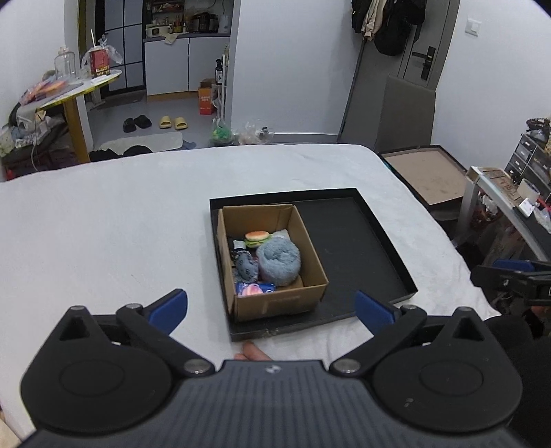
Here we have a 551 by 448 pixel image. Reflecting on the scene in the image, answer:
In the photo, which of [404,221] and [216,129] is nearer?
[404,221]

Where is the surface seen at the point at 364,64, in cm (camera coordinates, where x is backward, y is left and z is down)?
(-145.2, -64.4, -114.2)

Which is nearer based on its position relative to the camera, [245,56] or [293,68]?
[245,56]

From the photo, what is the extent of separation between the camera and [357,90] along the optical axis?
5.296 ft

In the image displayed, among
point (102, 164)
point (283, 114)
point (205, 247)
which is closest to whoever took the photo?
point (205, 247)

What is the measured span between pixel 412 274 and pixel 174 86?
274.3 cm

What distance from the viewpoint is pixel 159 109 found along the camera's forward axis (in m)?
2.12

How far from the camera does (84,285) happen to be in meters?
0.42

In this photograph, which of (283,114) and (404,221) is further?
(283,114)

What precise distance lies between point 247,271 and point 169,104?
2410mm

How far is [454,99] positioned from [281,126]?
1.21 metres

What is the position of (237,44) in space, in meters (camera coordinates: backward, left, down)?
(-1.262, 0.212, -1.117)

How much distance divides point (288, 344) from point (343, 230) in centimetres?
31.0

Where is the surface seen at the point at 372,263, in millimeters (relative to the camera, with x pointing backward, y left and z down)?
(-548, -226, 79)

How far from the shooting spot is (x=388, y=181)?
0.80m

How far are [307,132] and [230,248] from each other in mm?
1616

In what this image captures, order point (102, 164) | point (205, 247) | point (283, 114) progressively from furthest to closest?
point (283, 114) > point (102, 164) > point (205, 247)

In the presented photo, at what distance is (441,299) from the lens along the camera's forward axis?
1.589 feet

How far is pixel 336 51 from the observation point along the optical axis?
1422 millimetres

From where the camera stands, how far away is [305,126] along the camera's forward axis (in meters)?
1.83

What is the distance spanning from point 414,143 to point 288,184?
0.76m

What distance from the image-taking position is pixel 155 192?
64.1cm

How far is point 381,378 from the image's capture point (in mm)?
50
